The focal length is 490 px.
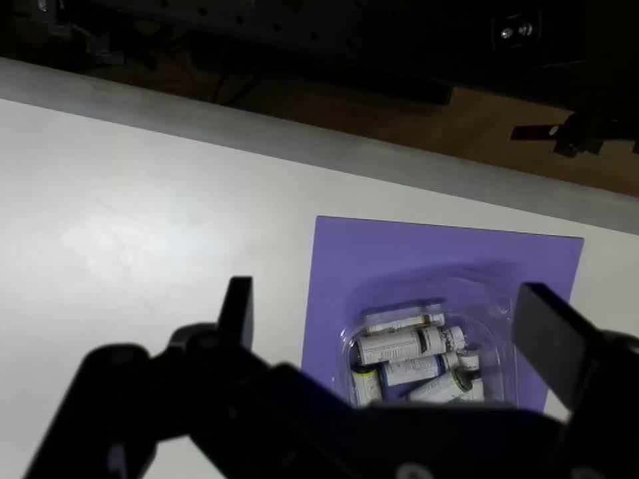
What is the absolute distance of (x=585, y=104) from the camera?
0.451 m

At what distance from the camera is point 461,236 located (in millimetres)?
474

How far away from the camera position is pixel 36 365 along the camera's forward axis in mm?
480

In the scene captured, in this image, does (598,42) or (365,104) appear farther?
(365,104)

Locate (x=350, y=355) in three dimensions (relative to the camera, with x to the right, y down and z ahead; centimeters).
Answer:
(2.9, 11.1, 46.9)

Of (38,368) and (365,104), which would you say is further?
(365,104)

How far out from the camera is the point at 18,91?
16.55 inches

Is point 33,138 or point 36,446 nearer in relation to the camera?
point 33,138

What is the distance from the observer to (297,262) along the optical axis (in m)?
0.471

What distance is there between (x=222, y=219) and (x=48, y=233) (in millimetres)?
164

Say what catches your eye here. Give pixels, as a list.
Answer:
- clear plastic container (508, 356)

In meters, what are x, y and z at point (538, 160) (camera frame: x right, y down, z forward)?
(0.581, -0.210, 1.330)

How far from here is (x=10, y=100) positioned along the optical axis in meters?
0.417

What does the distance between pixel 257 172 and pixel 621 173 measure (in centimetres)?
125.4

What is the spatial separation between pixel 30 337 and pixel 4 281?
0.062 m

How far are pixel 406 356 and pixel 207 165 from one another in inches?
9.89

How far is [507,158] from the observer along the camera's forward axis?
132.5 cm

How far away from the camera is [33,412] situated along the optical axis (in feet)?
1.616
